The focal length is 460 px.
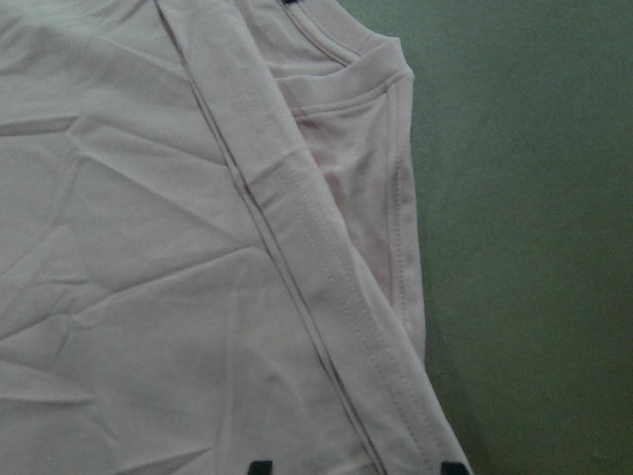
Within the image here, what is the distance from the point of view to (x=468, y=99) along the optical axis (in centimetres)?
20.4

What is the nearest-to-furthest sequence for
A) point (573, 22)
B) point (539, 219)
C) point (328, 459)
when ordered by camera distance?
point (328, 459)
point (539, 219)
point (573, 22)

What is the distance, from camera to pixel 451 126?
0.200 m

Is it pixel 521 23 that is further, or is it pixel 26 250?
pixel 521 23

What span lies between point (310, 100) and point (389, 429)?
0.142m

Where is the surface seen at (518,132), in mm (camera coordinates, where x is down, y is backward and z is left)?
(-45, -197, -86)

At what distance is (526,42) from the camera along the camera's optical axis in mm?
212

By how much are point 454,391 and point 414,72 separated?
139 millimetres

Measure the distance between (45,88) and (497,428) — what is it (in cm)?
24.9

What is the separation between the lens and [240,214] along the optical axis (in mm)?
193

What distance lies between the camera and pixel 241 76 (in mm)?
211

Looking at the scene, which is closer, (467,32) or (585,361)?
(585,361)

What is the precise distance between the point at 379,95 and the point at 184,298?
122mm

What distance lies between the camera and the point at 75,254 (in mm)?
193

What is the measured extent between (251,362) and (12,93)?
180mm

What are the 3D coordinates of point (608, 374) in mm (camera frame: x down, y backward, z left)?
(49, -162, -103)

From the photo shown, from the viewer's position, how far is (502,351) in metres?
0.167

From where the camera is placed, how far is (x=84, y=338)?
0.590 feet

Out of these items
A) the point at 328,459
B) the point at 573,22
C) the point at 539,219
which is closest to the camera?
the point at 328,459

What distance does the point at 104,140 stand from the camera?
8.30 inches

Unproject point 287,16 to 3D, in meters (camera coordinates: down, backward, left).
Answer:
(-0.109, -0.227, 0.015)

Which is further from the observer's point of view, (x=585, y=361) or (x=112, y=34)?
(x=112, y=34)

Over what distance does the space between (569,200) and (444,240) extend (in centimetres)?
5.3
